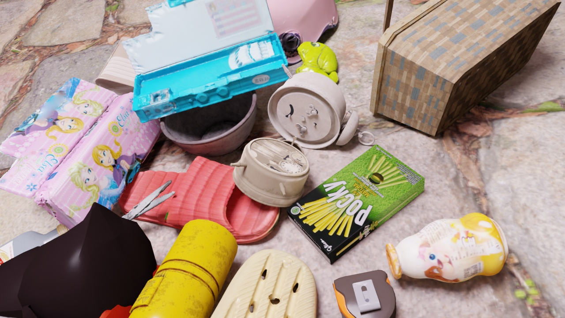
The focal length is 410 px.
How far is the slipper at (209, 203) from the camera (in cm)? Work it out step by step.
Edges: (127, 185), (277, 221)
True size across the view ≈ 20.3 cm
Size in pixels = sqrt((277 - 127)^2 + (221 - 185)^2) = 154 px
Distance = focal length * true size / size in pixels = 410 * 20.3 / 154 = 54.0 cm
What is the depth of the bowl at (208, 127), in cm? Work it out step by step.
Edges: (160, 128), (256, 100)
True size across the view ≈ 15.0 cm
Size in pixels = sqrt((256 - 160)^2 + (128 - 100)^2) = 100 px
Distance = focal length * true size / size in pixels = 410 * 15.0 / 100 = 61.5 cm
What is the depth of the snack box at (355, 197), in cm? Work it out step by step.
Edges: (306, 238), (402, 162)
True size across the view ≈ 14.8 cm
Size in pixels = sqrt((402 - 306)^2 + (238 - 162)^2) = 122 px
Distance = focal length * true size / size in pixels = 410 * 14.8 / 122 = 49.7 cm
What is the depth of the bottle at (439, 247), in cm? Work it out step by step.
Edges: (388, 263), (506, 239)
True size across the view ≈ 12.0 cm
Size in pixels = sqrt((506 - 388)^2 + (263 - 239)^2) = 120 px
Distance = focal length * true size / size in pixels = 410 * 12.0 / 120 = 41.0 cm
